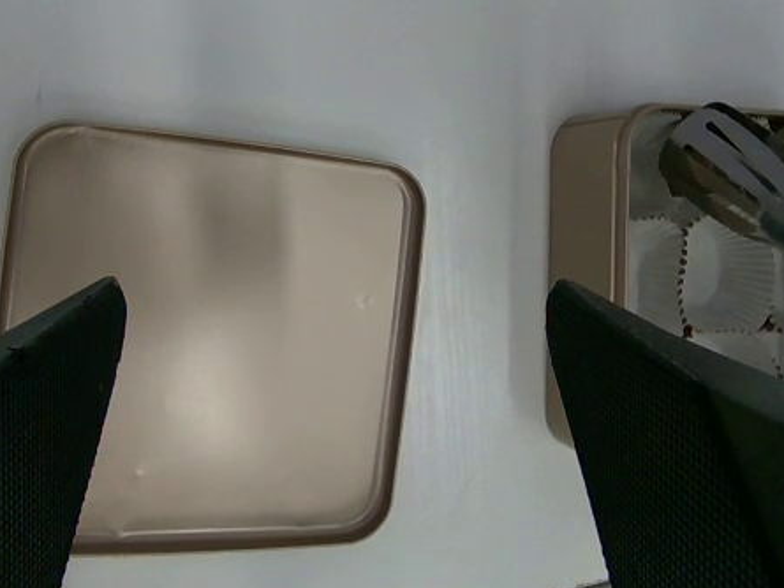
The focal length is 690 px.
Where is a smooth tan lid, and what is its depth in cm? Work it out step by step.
Location: (265, 264)
Opposite edges: (180, 546), (223, 143)
Span in the image = √((223 - 180)² + (546 - 143)²) = 405 px
Actual span ≈ 18.6 cm
Distance from the camera = focal length · actual span / span in the image = 690 · 18.6 / 405 = 31.7 cm
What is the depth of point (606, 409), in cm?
11.8
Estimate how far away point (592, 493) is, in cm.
12.6
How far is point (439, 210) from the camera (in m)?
0.35
